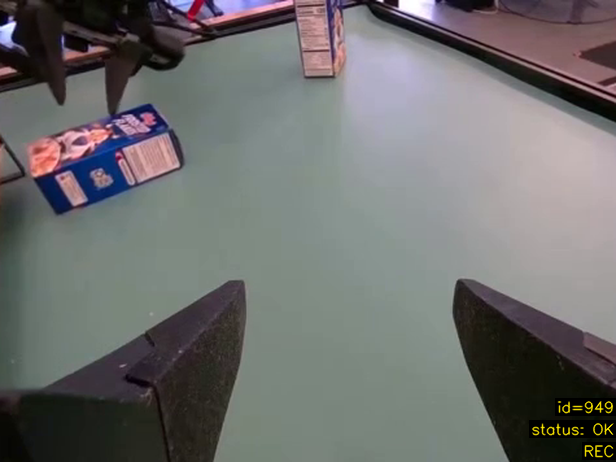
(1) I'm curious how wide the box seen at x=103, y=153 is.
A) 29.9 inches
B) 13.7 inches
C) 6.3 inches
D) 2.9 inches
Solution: D
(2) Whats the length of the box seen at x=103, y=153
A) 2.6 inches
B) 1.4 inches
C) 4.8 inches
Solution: C
